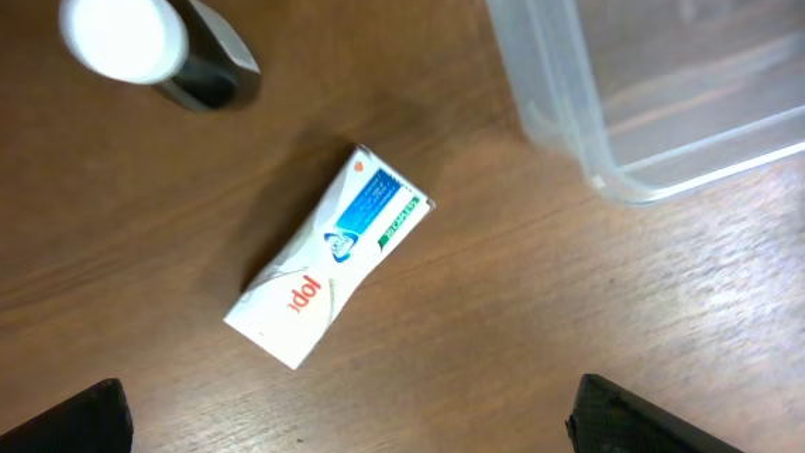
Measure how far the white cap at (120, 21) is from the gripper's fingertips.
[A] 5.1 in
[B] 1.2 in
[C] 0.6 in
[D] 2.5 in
A
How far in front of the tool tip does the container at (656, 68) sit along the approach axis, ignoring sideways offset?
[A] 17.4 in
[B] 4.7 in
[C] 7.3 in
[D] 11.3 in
C
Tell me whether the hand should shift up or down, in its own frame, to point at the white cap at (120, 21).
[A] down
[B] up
B
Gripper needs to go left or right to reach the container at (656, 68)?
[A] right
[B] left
A
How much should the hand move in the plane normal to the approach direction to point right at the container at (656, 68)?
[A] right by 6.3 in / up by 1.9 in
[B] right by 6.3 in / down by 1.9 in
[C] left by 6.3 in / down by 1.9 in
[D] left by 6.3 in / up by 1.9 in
A
